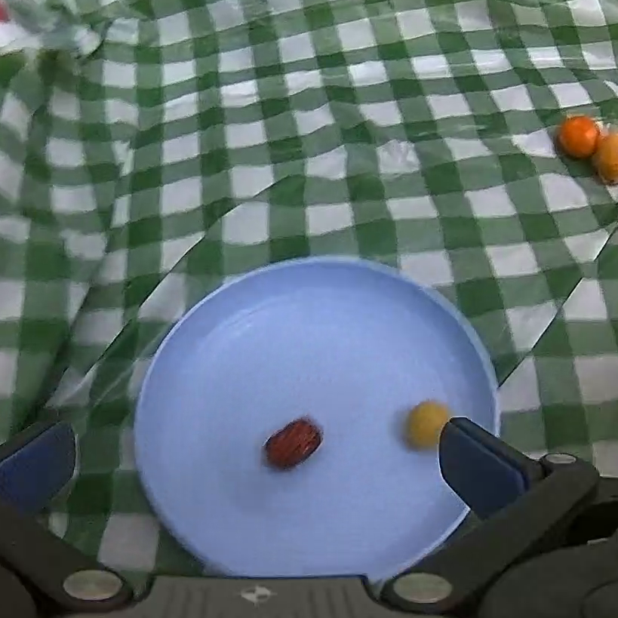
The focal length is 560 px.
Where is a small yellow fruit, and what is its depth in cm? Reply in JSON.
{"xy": [427, 424], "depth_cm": 28.5}
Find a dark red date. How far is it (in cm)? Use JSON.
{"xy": [293, 444], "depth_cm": 29.0}
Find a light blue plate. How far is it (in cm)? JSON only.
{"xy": [324, 311], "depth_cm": 34.8}
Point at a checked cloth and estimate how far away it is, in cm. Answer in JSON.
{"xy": [354, 9], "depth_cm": 51.3}
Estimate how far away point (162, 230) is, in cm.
42.7
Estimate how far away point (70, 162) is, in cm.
44.2
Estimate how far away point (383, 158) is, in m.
0.430
